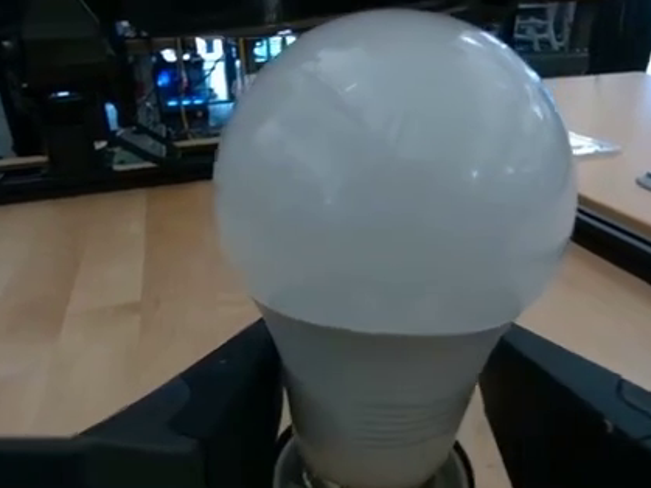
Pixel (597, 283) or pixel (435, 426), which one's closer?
pixel (435, 426)
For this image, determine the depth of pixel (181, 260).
approx. 14.2 inches
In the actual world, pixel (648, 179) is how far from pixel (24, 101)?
approx. 23.0 inches
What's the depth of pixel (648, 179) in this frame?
approx. 18.5 inches
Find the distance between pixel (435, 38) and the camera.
approx. 2.4 inches
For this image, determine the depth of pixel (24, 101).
approx. 18.2 inches
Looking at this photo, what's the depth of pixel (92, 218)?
approx. 17.3 inches
